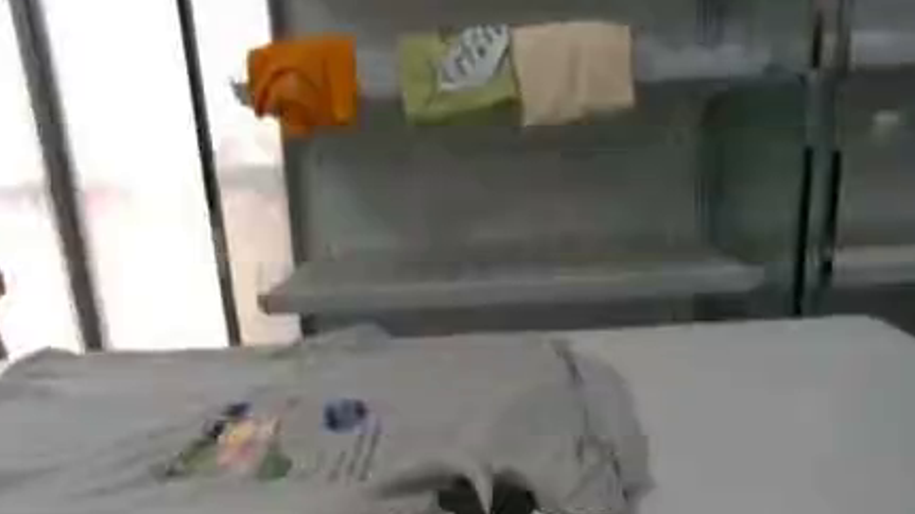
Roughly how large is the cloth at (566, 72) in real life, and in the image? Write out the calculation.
True span ≈ 19.1 cm
Endpoints: (515, 77), (632, 66)
Span in the image = √((632 - 515)² + (77 - 66)²) = 118 px
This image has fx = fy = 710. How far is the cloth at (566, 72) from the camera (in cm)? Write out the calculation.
Depth = focal length · true span / span in the image = 710 · 19.1 / 118 = 114.9 cm
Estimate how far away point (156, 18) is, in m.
1.719
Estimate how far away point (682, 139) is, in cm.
152.8
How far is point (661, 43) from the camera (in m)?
1.501
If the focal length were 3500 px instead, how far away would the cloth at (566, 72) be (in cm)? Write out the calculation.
Depth = focal length · true span / span in the image = 3500 · 19.1 / 118 = 566.5 cm
